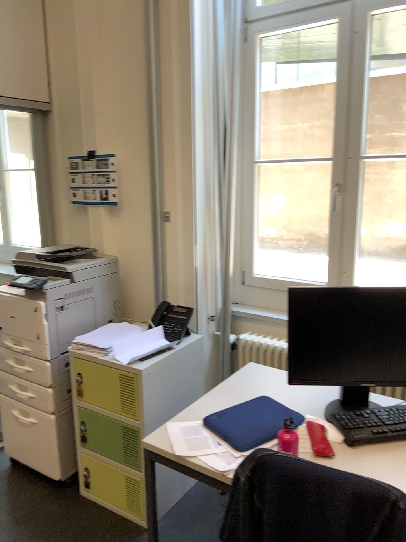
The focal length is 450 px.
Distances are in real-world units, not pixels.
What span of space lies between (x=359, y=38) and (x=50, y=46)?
1796mm

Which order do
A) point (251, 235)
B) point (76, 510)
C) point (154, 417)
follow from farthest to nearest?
point (251, 235) → point (76, 510) → point (154, 417)

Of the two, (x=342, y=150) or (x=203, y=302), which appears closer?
(x=342, y=150)

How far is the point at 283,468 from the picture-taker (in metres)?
1.04

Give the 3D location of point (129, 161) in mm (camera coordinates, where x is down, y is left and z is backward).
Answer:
(-600, 422, -2594)

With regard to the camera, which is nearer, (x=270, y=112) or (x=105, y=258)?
(x=105, y=258)

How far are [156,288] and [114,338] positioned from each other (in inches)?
19.9

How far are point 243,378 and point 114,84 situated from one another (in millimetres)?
1755

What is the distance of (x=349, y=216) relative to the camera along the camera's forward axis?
243 centimetres

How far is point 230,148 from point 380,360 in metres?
1.48

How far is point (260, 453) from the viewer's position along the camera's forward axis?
1.10m

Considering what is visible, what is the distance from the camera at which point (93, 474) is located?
2318 mm

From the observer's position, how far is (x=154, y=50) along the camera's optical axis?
237cm

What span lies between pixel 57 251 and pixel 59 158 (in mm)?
669

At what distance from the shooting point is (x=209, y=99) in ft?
8.23

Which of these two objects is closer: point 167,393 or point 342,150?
point 167,393

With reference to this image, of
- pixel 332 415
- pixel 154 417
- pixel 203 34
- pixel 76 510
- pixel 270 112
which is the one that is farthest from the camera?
pixel 270 112

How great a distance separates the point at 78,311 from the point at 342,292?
1415 mm

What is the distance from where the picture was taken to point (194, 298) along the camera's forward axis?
2562 mm

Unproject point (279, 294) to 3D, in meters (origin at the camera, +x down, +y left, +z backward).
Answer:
(0.18, -0.49, -2.83)

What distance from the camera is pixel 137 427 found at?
6.75 feet

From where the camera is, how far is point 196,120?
2445mm

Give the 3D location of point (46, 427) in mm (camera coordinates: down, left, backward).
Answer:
(866, 829, -2395)
